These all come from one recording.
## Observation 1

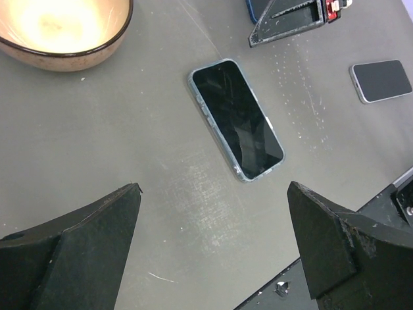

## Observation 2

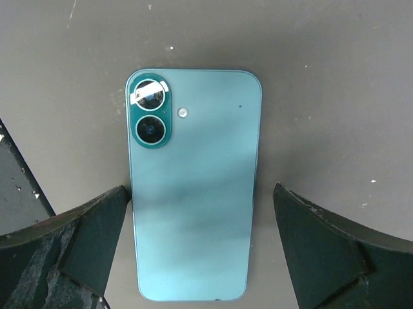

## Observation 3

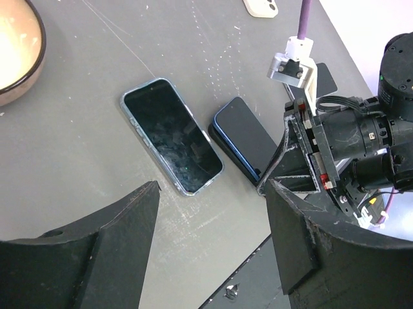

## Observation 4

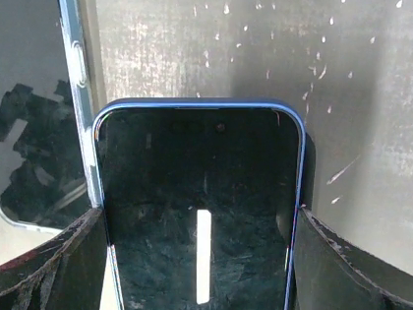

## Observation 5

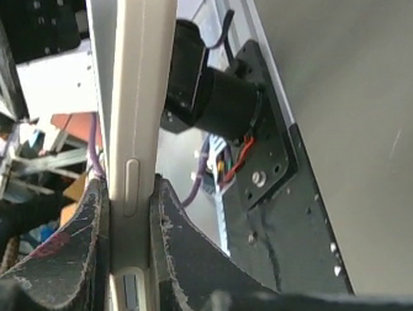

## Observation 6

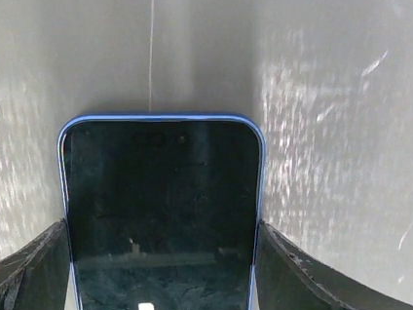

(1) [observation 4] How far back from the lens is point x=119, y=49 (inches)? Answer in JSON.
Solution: {"value_in": 7.2}
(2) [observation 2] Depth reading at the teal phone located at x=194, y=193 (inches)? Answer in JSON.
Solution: {"value_in": 5.9}
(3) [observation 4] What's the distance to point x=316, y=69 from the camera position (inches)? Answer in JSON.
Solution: {"value_in": 6.1}
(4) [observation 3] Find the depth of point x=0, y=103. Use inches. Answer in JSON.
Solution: {"value_in": 8.1}
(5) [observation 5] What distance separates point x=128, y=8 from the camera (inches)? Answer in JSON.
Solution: {"value_in": 3.8}
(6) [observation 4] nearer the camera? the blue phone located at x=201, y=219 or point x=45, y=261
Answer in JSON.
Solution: {"value": "point x=45, y=261"}
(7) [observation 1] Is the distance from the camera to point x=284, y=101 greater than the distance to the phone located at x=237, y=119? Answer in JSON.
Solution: {"value": true}
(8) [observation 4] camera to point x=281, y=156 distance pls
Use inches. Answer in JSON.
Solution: {"value_in": 5.2}
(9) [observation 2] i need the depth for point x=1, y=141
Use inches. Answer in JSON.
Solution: {"value_in": 5.5}
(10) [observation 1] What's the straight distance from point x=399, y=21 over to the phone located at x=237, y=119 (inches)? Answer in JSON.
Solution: {"value_in": 19.8}
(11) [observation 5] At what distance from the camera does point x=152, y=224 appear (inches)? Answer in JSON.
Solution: {"value_in": 4.3}
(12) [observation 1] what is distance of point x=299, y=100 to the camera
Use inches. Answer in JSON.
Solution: {"value_in": 14.7}
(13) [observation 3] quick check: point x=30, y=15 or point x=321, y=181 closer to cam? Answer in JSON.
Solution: {"value": "point x=30, y=15"}
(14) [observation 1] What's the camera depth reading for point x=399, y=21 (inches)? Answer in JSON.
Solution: {"value_in": 21.3}
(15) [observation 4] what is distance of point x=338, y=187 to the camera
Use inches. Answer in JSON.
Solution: {"value_in": 6.5}
